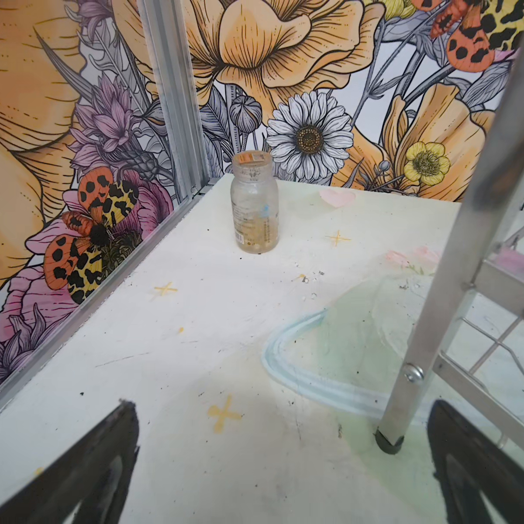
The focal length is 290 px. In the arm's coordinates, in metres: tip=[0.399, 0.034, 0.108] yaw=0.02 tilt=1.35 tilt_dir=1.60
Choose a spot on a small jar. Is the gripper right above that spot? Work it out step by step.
Small jar: at (253, 186)
Spot straight below the gripper: (288, 506)
Error right in the picture ≈ -0.031 m
Error up in the picture ≈ 0.200 m
Picture right, in the arm's axes = (cos(yaw), sin(yaw)) = (cos(0.02), sin(0.02)) = (1.000, 0.020)
Picture up, in the arm's axes = (-sin(yaw), cos(yaw)) = (-0.020, 1.000)
Move = error right × picture right + error up × picture up = -0.031 × (1.000, 0.020) + 0.200 × (-0.020, 1.000) = (-0.035, 0.199) m
Goal = tip + move = (0.399, 0.034) + (-0.035, 0.199) = (0.364, 0.233) m
Length of the move = √((-0.035)² + 0.199²) = 0.202 m
Lined up (within 0.02 m)? 0.202 ≥ 0.02, so no
